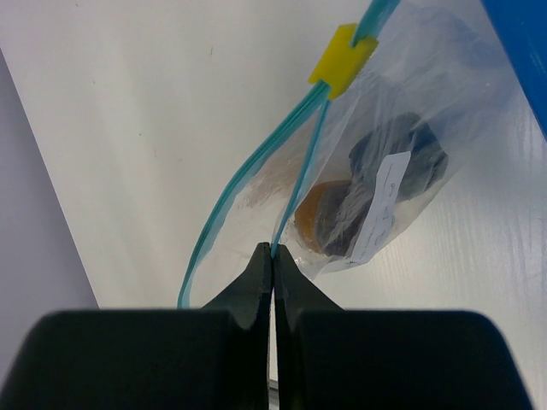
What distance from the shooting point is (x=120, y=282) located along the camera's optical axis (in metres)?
0.584

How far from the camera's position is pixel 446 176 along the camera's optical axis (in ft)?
0.800

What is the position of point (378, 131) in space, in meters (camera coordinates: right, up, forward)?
(0.082, 0.063, 0.270)

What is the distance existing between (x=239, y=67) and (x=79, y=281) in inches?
23.67

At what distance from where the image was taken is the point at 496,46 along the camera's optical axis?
205mm

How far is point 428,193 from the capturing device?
254 mm

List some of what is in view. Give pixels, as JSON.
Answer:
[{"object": "zipper", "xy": [343, 61]}, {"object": "small white paper label", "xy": [382, 213]}]

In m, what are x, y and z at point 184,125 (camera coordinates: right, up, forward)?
(-0.105, 0.095, 0.378)

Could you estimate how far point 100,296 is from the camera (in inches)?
25.70

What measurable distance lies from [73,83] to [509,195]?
0.546 metres

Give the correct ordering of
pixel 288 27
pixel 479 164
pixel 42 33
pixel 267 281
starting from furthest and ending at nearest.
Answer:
pixel 42 33 > pixel 288 27 > pixel 479 164 > pixel 267 281

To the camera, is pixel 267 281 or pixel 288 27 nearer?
pixel 267 281

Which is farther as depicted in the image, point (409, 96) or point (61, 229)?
point (61, 229)

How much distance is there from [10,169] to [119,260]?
27.7cm

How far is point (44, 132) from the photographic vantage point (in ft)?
1.882

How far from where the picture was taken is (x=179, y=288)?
0.485 m

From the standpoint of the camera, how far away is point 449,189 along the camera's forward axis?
9.61 inches

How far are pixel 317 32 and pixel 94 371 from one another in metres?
0.284
